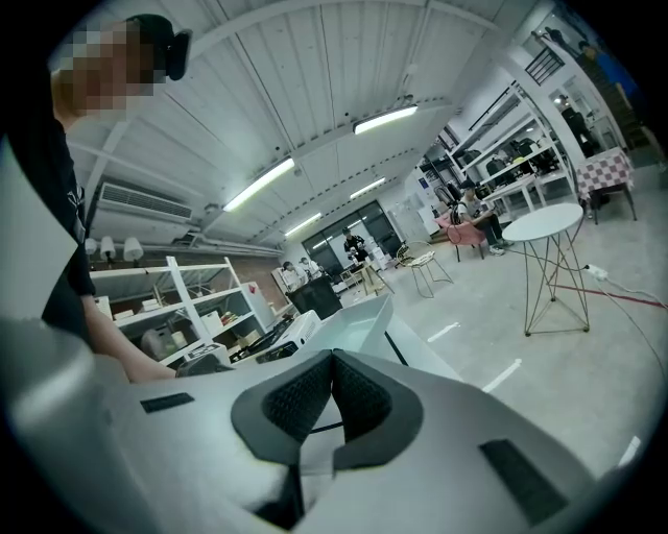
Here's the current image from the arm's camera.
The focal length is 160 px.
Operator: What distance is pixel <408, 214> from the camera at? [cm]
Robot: I'd say 465.3 centimetres.
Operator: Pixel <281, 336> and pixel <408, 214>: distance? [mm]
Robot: Best guess: 5325 millimetres.
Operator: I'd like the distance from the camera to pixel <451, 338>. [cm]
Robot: Around 111.2 centimetres.
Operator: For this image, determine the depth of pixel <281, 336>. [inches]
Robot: 18.3 inches from the camera.
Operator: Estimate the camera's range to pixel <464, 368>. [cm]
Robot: About 78.9 centimetres from the camera.
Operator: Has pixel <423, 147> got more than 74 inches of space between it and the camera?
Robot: Yes
